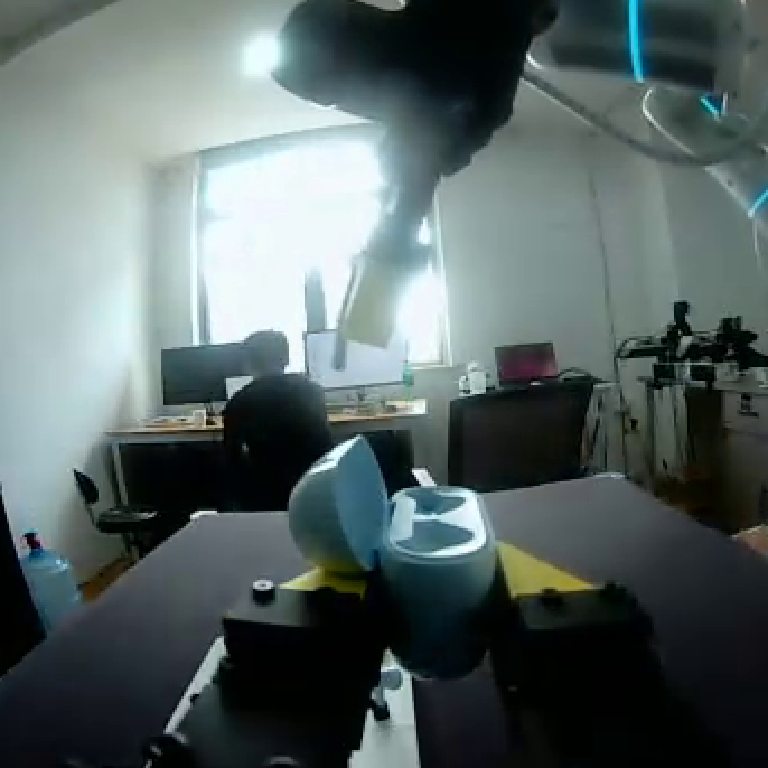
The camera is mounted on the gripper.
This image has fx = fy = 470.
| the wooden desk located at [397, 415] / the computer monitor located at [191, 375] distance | 1.291 m |
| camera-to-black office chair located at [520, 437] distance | 1.280 m |
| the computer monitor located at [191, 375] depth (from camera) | 2.418 m |
